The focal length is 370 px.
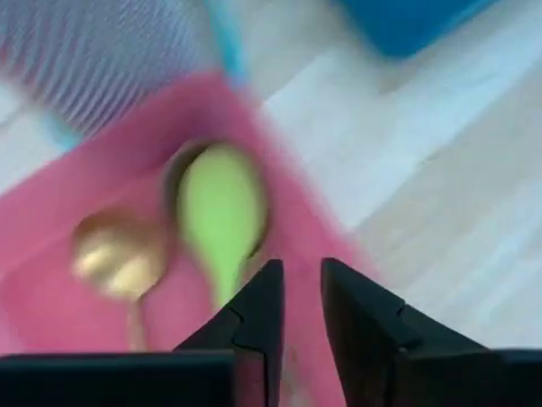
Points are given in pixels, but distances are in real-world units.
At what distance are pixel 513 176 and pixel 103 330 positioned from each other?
10.05 inches

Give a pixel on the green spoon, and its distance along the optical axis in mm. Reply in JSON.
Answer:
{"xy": [223, 215], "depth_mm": 181}

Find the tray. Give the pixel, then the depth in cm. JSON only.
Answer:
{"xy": [37, 287], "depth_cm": 20.0}

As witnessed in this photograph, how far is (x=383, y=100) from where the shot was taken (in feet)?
0.719

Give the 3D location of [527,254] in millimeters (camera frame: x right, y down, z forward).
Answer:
(153, 31, 218)

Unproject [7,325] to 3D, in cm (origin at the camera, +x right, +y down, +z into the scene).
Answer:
(-14.6, 6.7, 19.8)

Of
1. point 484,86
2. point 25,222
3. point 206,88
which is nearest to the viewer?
point 25,222

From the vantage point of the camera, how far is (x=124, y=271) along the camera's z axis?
0.622ft

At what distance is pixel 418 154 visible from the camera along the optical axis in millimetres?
218

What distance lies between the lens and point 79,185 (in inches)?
7.31

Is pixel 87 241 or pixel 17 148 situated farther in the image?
pixel 17 148

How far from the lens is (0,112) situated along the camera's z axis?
8.30 inches

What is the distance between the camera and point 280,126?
21.5 centimetres

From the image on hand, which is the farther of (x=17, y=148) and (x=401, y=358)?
(x=17, y=148)

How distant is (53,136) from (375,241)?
7.80 inches

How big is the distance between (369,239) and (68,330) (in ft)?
0.585

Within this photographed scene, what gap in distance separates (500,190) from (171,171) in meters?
0.192

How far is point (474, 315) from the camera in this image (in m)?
0.214

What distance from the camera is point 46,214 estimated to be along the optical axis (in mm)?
181
